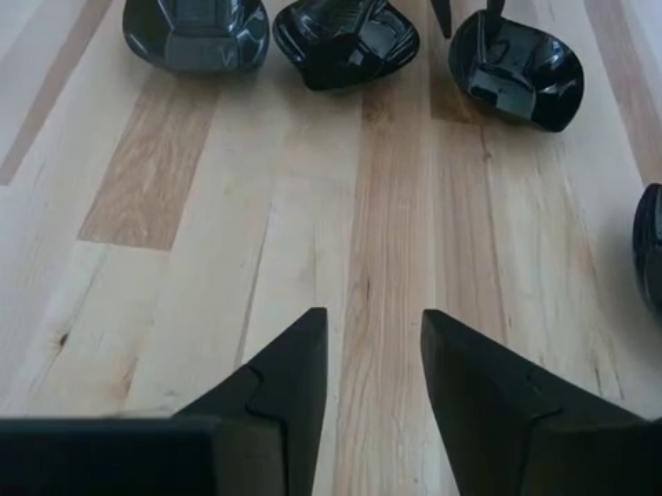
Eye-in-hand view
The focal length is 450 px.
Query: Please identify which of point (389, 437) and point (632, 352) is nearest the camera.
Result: point (389, 437)
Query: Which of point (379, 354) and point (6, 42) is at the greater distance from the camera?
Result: point (6, 42)
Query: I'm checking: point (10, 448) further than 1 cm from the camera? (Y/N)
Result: Y
